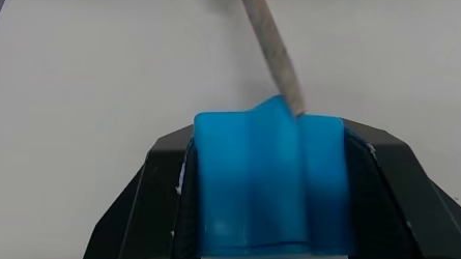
How far should the jaws open to grab the light blue block located at column 271, row 180?
0.029 meters.
Compute the depth of the light blue block located at column 271, row 180 in camera coordinates.
1: 0.016 meters
2: 0.027 meters
3: 0.076 meters
4: 0.045 meters
3: 0.076 meters
